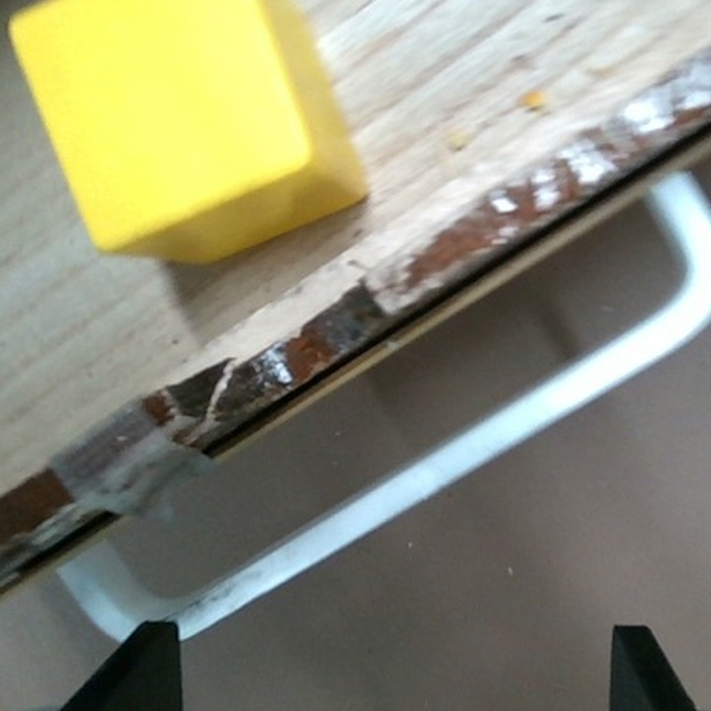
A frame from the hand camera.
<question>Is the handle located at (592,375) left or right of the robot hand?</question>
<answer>right</answer>
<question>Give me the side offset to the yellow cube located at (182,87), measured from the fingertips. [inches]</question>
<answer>1.6 in left</answer>
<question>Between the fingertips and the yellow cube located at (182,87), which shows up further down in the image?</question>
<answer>the fingertips</answer>
